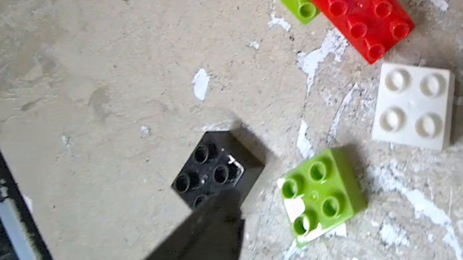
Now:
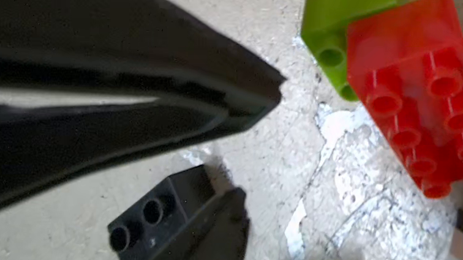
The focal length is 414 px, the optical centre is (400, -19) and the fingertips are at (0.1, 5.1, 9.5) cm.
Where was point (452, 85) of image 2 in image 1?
out of view
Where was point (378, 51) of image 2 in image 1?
out of view
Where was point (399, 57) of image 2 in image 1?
out of view
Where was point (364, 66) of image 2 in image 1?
out of view
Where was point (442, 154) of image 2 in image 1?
[369, 22]
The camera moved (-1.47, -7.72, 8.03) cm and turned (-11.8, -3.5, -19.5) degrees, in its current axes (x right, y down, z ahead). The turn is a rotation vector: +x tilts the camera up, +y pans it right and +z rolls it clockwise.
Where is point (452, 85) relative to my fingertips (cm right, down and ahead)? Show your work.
Match in image 1: out of view, so can't triangulate
Depth ≈ 10.6 cm
Right of the camera ≈ 1.3 cm
Down from the camera ≈ 2.5 cm
Offset = (right, down, depth) - fingertips = (1.3, 2.5, 10.6) - (0.1, 5.1, 9.5) = (1.2, -2.6, 1.1) cm
If I closed now, would that point be between the fingertips? no
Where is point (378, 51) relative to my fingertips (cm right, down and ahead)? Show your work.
Match in image 1: out of view, so can't triangulate
Depth ≈ 10.8 cm
Right of the camera = (x - centre x) * depth / focal length = (378 - 400) * 10.8 / 414 = -0.6 cm
Down from the camera = (y - centre y) * depth / focal length = (51 - (-19)) * 10.8 / 414 = 1.8 cm
Offset = (right, down, depth) - fingertips = (-0.6, 1.8, 10.8) - (0.1, 5.1, 9.5) = (-0.7, -3.3, 1.3) cm
If I closed now, would that point be between the fingertips? no
